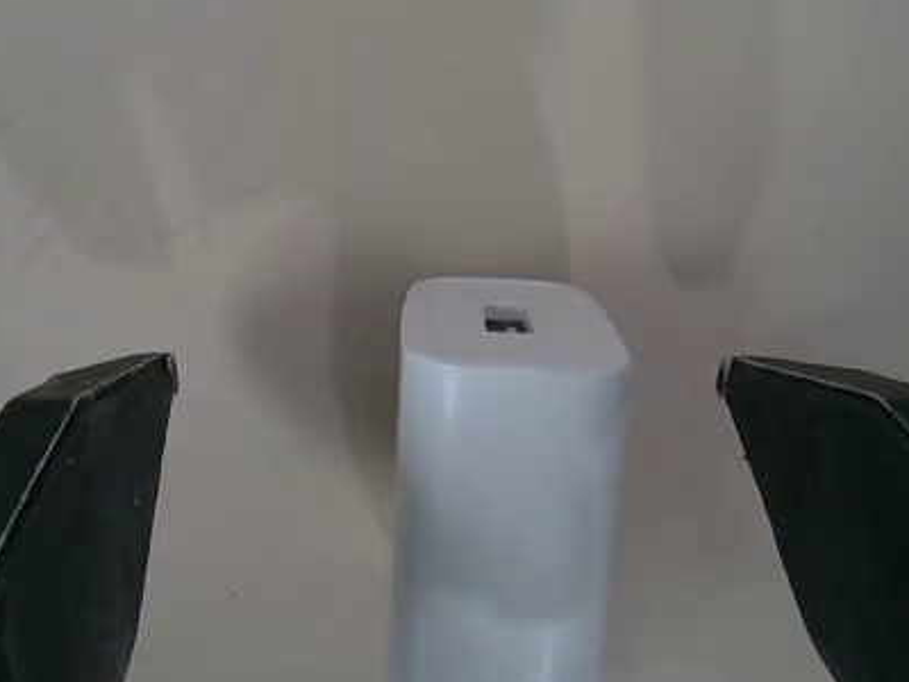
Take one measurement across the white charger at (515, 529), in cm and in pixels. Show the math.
Real size ≈ 2.3 cm
Endpoints: (398, 527), (612, 532)
Size in pixels = √((612 − 398)² + (532 − 527)²) = 214 px
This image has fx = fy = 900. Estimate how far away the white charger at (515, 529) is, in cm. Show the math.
Distance from the camera = focal length × real size ÷ size in pixels = 900 × 2.3 ÷ 214 = 9.7 cm
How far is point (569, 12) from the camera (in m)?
0.11
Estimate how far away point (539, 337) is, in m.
0.09
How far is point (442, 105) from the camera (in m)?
0.11
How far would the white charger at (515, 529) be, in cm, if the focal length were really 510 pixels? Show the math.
Distance from the camera = focal length × real size ÷ size in pixels = 510 × 2.3 ÷ 214 = 5.5 cm
